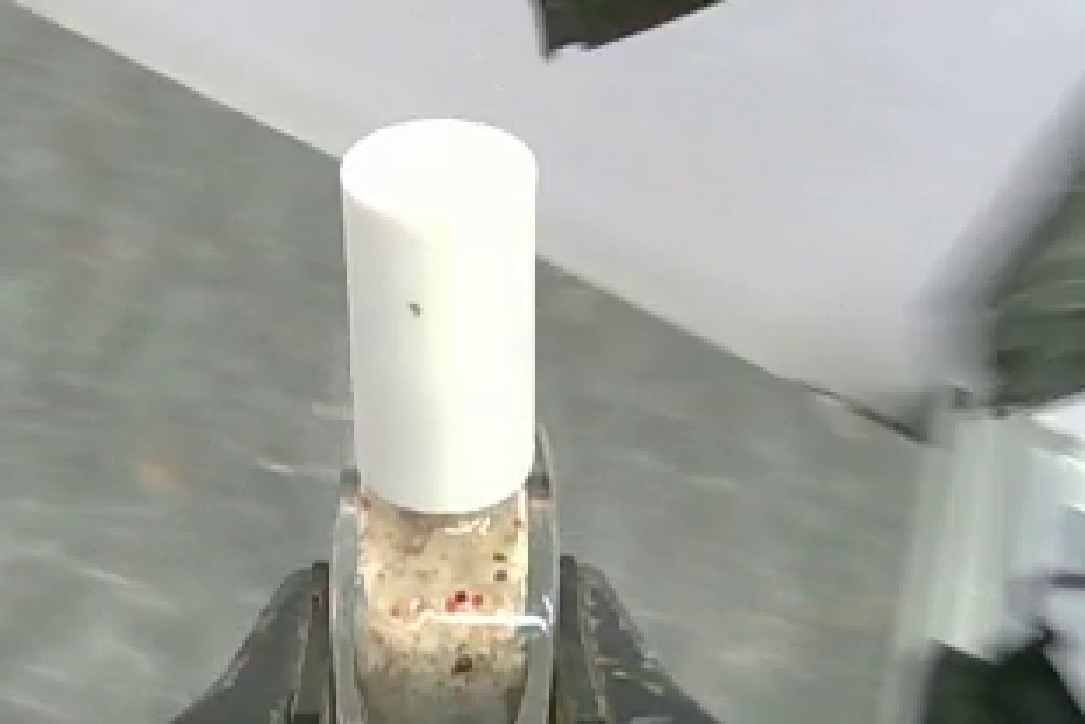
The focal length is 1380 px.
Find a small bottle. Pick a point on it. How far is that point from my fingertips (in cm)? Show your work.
Where the fingertips would meet: at (456, 595), depth ≈ 14.9 cm
Small bottle: at (446, 543), depth ≈ 11.9 cm
Ahead = object depth - fingertip depth = 11.9 - 14.9 = -3.0 cm
Right of the fingertips ≈ -0.1 cm
Down from the fingertips ≈ -0.8 cm
Straight-line distance = √(ahead² + right² + down²) = √((-3.0)² + (-0.1)² + (-0.8)²) = 3.1 cm
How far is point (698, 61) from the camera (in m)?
0.772
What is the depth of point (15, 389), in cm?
65.8
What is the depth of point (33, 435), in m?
0.645
